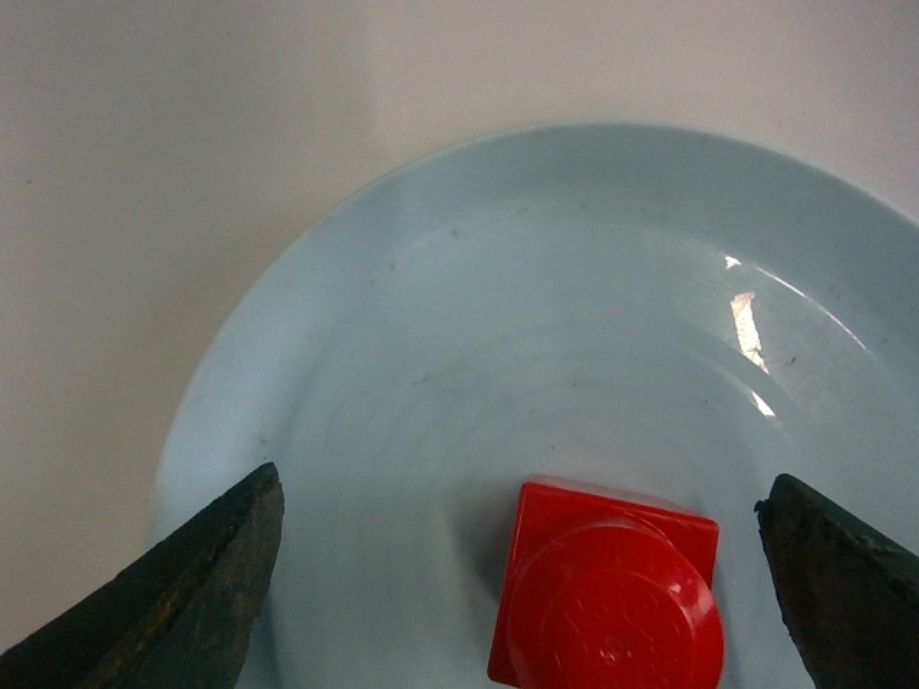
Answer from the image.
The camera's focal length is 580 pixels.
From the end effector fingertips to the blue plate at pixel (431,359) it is 41 mm.
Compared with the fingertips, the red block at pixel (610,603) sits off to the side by 11 mm to the right.
